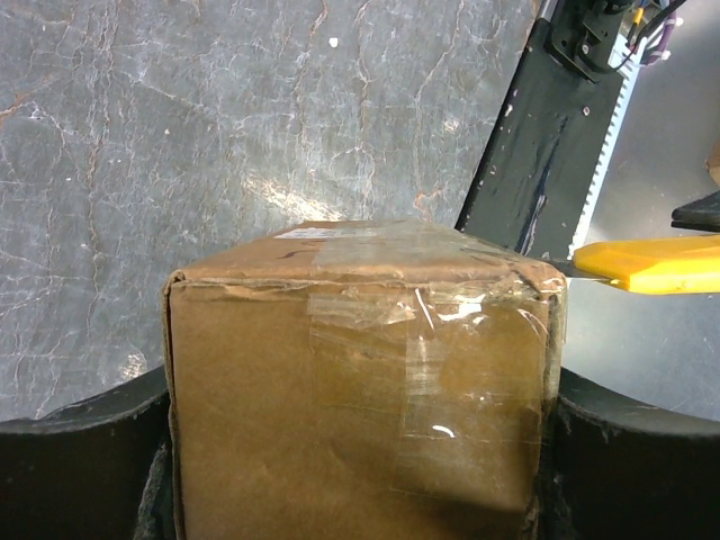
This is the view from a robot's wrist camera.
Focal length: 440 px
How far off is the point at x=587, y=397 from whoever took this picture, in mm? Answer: The depth is 80 millimeters.
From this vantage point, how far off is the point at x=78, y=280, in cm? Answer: 25.9 centimeters from the camera.
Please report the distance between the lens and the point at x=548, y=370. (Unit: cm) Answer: Roughly 8.0 centimeters from the viewpoint.
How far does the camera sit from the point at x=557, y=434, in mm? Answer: It's roughly 81 millimeters from the lens.
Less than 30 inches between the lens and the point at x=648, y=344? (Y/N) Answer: Y
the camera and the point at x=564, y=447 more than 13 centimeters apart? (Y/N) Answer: N
